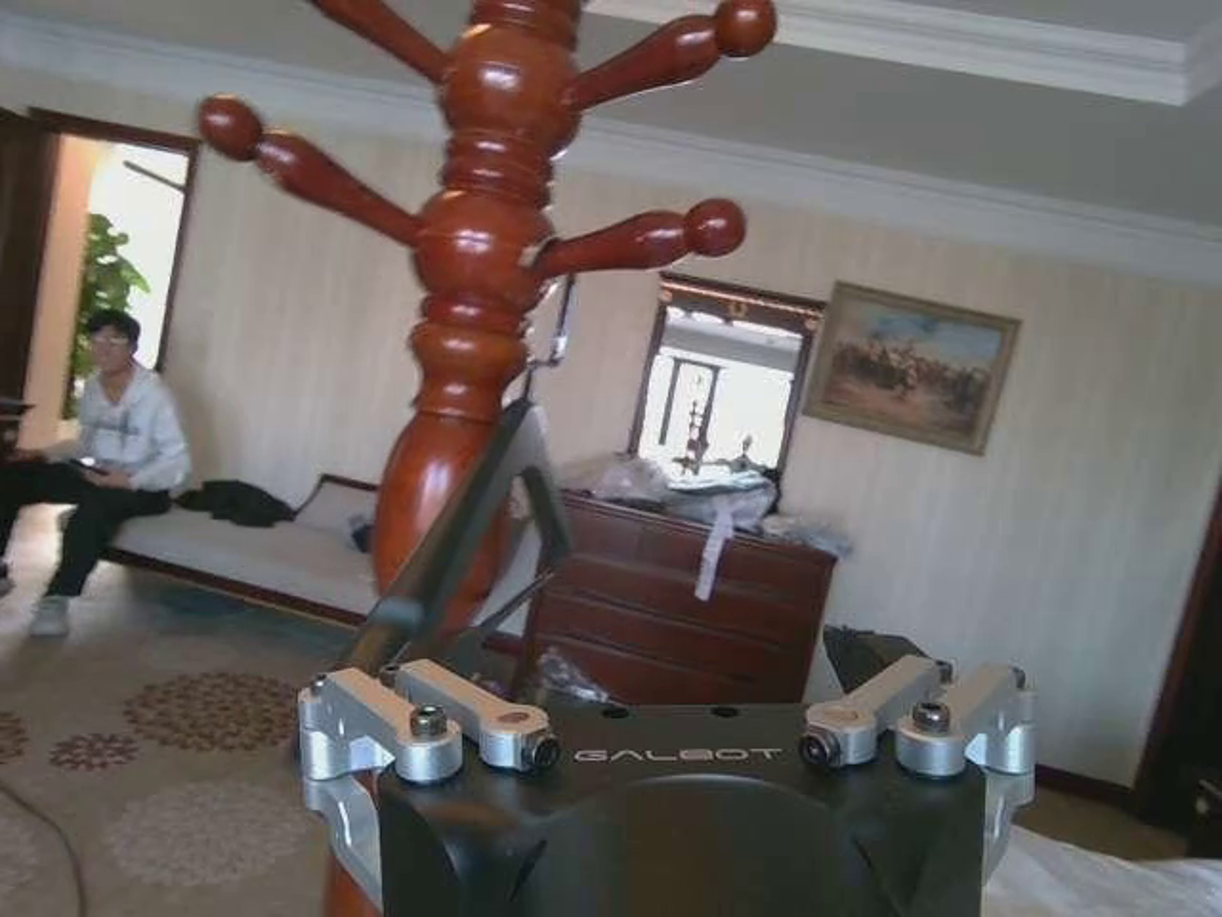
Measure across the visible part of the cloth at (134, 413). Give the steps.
Actual span ≈ 43.0 cm
Opposite edges: (115, 469), (149, 371)
Apparent span = √((149 − 115)² + (469 − 371)²) = 104 px
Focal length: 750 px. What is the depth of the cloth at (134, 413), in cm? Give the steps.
Depth = focal length × actual span / apparent span = 750 × 43.0 / 104 = 310.1 cm
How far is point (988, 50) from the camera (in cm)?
230.9
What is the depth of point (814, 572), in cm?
299.6
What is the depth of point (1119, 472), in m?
3.284
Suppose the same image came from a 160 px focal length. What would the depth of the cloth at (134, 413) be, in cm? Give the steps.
Depth = focal length × actual span / apparent span = 160 × 43.0 / 104 = 66.2 cm
